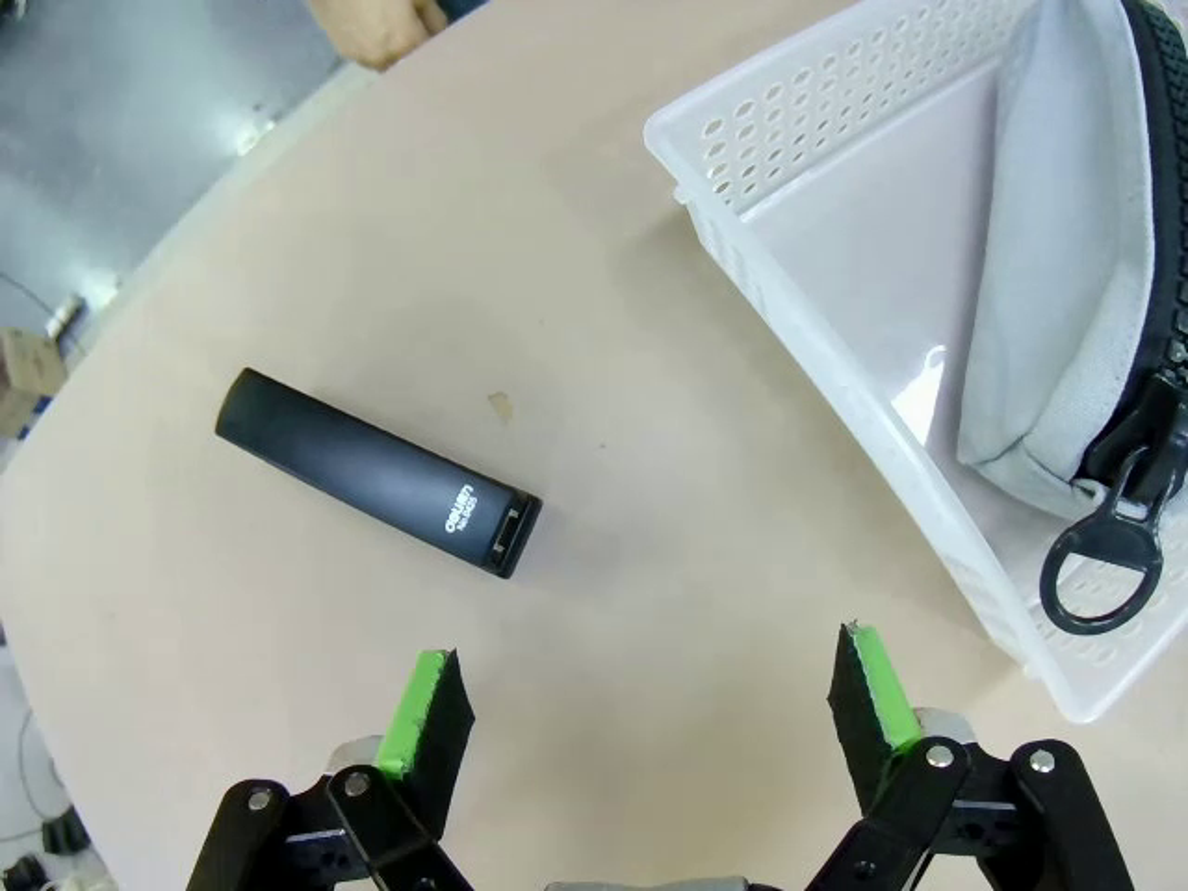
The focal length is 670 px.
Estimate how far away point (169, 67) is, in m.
1.12
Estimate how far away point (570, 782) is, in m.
0.24
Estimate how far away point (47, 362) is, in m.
1.44
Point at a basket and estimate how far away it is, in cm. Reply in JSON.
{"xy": [836, 260], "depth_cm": 24.9}
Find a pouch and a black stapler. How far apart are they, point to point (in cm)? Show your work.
Pouch: at (1058, 279), depth ≈ 19.0 cm
Black stapler: at (375, 474), depth ≈ 21.9 cm
Difference across the image ≈ 24.6 cm
Depth difference = 21.9 - 19.0 = 2.9 cm
Straight-line distance = √(difference across the image² + depth difference²) = √(24.6² + 2.9²) = 24.8 cm
